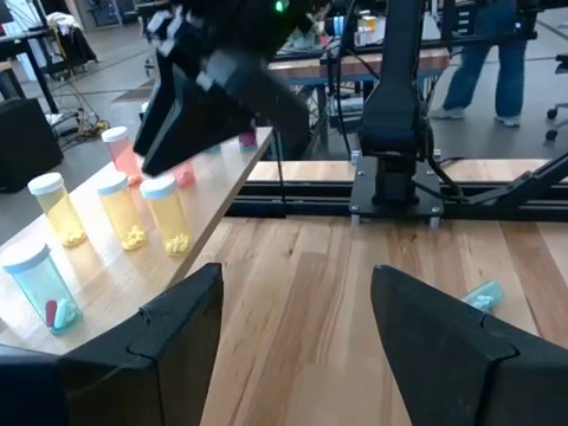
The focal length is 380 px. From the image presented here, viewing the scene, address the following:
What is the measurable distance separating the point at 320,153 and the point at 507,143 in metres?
1.123

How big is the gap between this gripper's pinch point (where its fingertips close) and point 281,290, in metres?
0.350

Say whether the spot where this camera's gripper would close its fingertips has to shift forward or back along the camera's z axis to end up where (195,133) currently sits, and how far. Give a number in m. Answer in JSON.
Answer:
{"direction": "forward", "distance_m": 0.143}

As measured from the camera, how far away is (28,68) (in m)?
3.799

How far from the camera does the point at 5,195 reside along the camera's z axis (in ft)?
9.041

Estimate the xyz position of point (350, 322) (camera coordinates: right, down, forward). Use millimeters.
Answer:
(69, 114, 401)

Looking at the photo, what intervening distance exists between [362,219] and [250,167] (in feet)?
0.671

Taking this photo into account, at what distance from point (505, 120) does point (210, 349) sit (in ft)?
9.624

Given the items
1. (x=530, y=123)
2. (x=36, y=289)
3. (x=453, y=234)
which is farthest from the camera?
(x=530, y=123)

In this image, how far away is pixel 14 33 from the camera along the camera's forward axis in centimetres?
342.0

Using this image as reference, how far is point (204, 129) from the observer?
0.834 feet

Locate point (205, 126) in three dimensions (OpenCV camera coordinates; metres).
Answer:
(-0.052, -0.058, 0.253)

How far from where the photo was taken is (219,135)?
26.2 centimetres

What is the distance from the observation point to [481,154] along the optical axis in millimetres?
2289

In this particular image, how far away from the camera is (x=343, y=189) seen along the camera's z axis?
1.951 ft

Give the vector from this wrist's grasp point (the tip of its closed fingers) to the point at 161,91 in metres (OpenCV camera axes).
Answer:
(-0.089, -0.102, 0.148)

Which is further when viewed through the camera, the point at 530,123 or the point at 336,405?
the point at 530,123

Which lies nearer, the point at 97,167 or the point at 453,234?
the point at 453,234

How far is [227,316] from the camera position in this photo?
42.9 cm

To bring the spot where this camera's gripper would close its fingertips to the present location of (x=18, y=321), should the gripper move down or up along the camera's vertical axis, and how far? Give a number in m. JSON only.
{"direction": "down", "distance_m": 0.054}

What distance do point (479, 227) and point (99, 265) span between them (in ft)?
1.478

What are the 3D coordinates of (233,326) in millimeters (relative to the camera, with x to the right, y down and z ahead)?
(-55, 123, 416)

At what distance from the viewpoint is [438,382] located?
7.6 centimetres

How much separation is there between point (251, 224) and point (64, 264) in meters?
0.306

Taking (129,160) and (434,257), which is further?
(434,257)

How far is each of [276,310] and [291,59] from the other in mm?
1301

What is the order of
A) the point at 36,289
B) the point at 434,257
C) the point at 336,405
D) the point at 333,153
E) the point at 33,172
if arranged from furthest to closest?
the point at 33,172 → the point at 333,153 → the point at 434,257 → the point at 336,405 → the point at 36,289
